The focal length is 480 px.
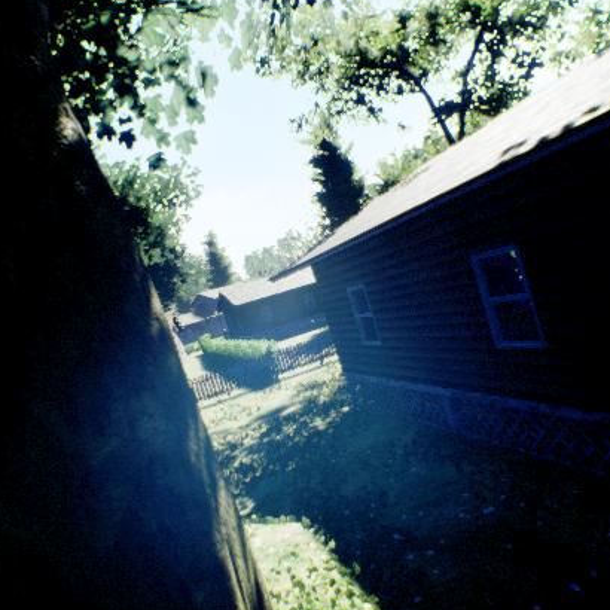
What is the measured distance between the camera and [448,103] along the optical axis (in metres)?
23.8

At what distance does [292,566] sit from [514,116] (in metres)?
9.19

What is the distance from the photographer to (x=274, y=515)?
864cm

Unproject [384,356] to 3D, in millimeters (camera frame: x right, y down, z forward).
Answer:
(1946, 1297, 11916)

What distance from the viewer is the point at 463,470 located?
838 cm

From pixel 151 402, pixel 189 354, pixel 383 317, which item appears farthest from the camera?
pixel 189 354

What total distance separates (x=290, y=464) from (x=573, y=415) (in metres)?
6.17

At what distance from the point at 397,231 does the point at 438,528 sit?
5545mm

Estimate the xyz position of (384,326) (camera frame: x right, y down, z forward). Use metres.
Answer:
(1.87, 0.54, 11.48)

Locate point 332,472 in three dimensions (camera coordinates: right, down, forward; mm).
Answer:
(557, 3519, 9918)

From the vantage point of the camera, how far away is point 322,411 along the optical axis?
1501 cm

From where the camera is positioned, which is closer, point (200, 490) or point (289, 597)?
point (200, 490)

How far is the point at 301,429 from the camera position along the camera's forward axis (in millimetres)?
13740

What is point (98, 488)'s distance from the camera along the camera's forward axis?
2964 mm

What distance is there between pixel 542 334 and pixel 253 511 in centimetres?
601

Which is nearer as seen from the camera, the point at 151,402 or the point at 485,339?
the point at 151,402

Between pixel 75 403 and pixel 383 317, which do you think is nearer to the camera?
pixel 75 403

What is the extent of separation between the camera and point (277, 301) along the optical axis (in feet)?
165

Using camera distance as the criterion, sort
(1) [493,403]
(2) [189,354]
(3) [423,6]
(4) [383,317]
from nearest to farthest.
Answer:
(1) [493,403] < (4) [383,317] < (3) [423,6] < (2) [189,354]

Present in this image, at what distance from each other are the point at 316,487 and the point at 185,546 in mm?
6692

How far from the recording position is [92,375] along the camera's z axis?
306 centimetres

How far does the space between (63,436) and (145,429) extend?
1.74ft

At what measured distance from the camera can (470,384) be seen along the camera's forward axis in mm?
9046
